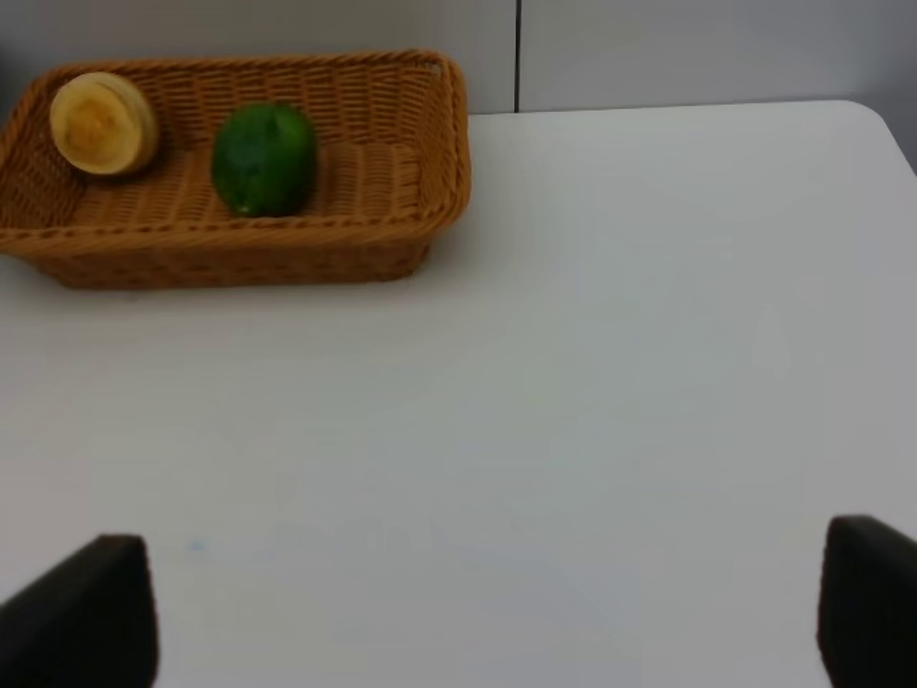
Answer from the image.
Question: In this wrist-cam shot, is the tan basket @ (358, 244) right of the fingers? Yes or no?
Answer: No

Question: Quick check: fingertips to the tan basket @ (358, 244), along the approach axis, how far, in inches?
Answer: 14.8 in

